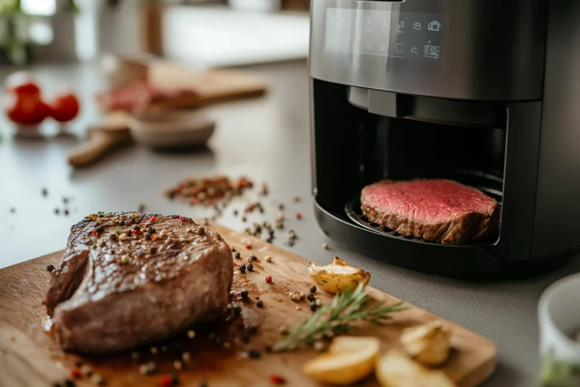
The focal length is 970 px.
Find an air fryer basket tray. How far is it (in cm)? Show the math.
Position in the image: (385, 231)
Endpoints: (346, 216), (500, 224)
Span in the image = √((500 - 346)² + (224 - 216)²) = 154 px
Physical span ≈ 12.6 cm
Depth = focal length × physical span / span in the image = 970 × 12.6 / 154 = 79.4 cm
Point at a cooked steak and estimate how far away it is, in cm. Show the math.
Position in the image: (137, 280)
Endpoints: (46, 305), (231, 256)
Span in the image = √((231 - 46)² + (305 - 256)²) = 191 px
Physical span ≈ 13.0 cm
Depth = focal length × physical span / span in the image = 970 × 13.0 / 191 = 66.0 cm
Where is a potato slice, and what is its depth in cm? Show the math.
Position in the image: (337, 276)
Endpoints: (308, 272), (370, 279)
Span in the image = √((370 - 308)² + (279 - 272)²) = 62 px
Physical span ≈ 4.6 cm
Depth = focal length × physical span / span in the image = 970 × 4.6 / 62 = 72.0 cm
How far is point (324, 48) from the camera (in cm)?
75.9
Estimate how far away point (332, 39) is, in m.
0.750
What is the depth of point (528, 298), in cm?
72.6
